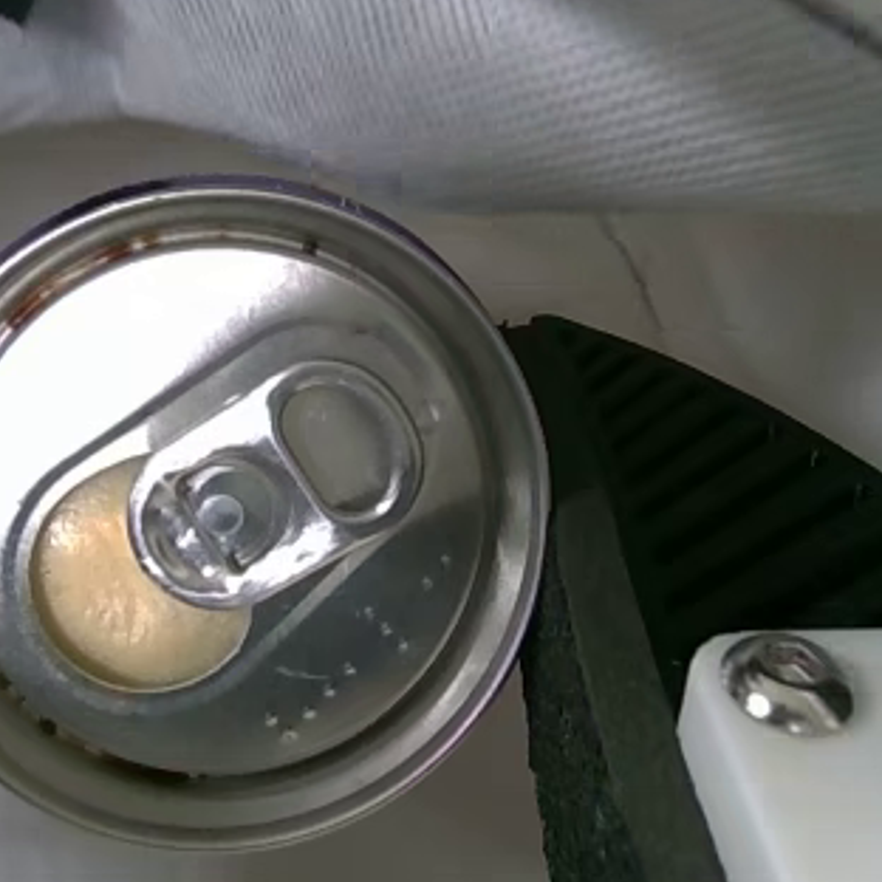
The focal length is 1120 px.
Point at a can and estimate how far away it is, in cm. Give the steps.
Location: (213, 476)
Edges: (212, 182), (212, 846)
Span in the image = 846 - 182 = 664 px
True span ≈ 5.4 cm
Depth = focal length · true span / span in the image = 1120 · 5.4 / 664 = 9.1 cm
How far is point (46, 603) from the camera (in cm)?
9.0
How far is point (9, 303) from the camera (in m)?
0.093
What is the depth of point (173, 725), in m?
0.090
